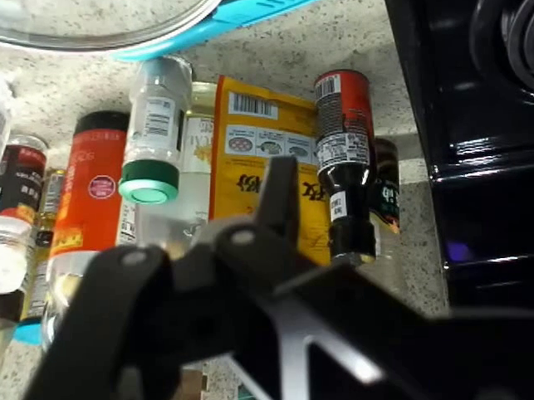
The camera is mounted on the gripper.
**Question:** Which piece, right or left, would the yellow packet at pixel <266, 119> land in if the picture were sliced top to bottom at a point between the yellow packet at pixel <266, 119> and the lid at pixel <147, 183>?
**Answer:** right

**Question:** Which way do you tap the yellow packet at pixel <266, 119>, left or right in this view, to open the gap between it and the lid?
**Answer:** right

